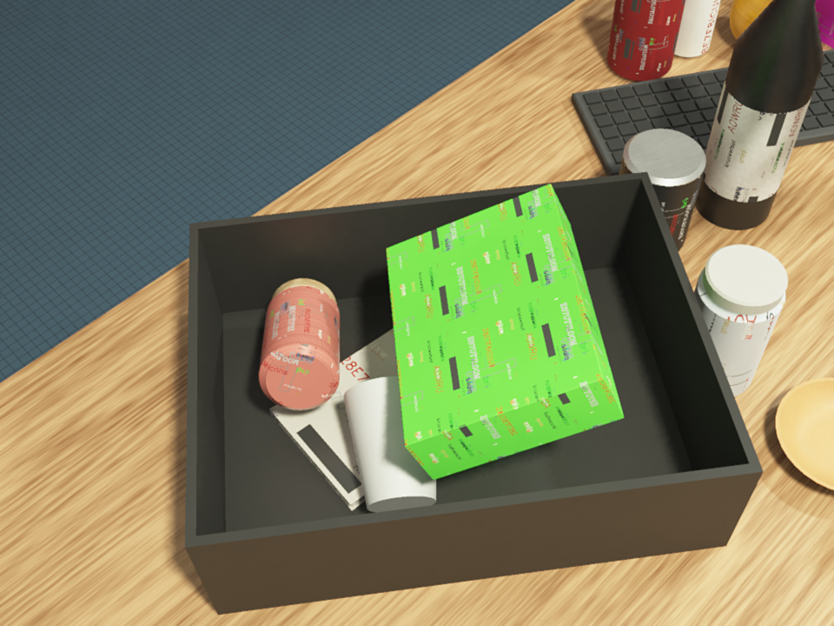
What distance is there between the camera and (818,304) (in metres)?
0.937

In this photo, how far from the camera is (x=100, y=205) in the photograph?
7.250 feet

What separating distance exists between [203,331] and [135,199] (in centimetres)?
149.4

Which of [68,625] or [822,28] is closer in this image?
[68,625]

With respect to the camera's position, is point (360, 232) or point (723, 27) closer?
point (360, 232)

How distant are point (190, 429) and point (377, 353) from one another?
218 mm

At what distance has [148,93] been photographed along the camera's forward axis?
243.9 cm

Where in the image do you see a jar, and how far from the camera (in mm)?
[301, 346], 799 mm

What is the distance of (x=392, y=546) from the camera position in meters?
0.714

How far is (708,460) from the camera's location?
0.788 meters

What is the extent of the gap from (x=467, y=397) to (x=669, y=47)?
1.915 feet

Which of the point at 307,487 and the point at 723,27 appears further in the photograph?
the point at 723,27

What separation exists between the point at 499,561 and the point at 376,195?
431 mm

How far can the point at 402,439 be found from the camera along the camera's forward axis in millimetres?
778

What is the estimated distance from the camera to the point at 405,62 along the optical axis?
2485mm

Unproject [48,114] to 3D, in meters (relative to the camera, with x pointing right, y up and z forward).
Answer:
(-0.882, 0.475, 2.402)

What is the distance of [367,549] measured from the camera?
0.714m

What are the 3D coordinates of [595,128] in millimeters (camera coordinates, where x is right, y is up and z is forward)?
(191, 197, 1073)
